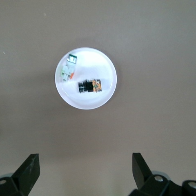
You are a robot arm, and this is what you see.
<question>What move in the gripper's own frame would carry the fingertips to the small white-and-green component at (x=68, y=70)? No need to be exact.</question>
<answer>6 centimeters left, 10 centimeters up, 30 centimeters forward</answer>
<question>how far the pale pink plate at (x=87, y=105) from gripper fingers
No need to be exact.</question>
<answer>34 centimeters</answer>
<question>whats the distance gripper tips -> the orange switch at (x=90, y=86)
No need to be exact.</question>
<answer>32 centimeters</answer>
